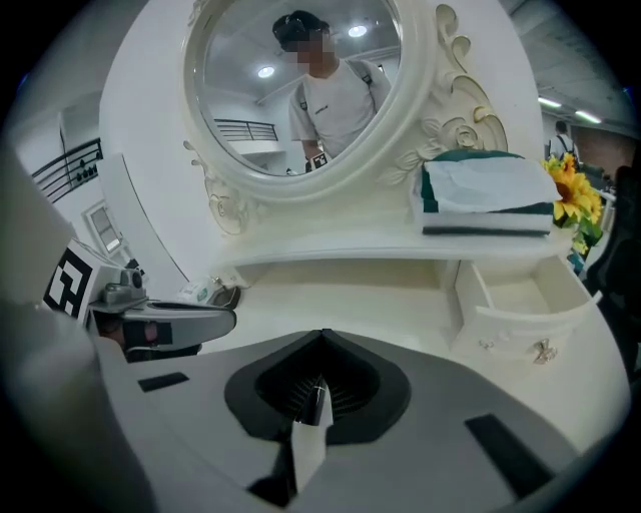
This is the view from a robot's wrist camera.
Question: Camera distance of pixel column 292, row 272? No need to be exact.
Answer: About 34 centimetres.

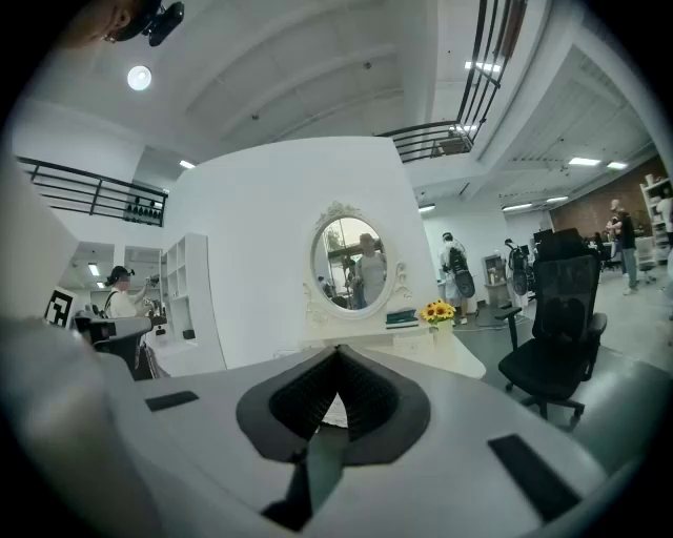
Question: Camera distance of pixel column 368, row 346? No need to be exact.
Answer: About 80 centimetres.

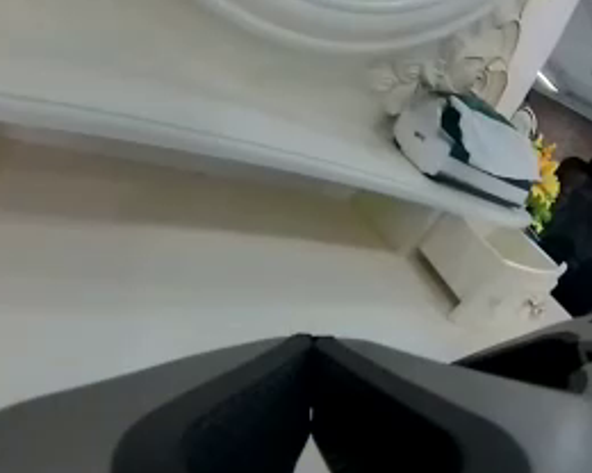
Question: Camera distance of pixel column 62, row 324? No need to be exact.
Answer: About 15 centimetres.

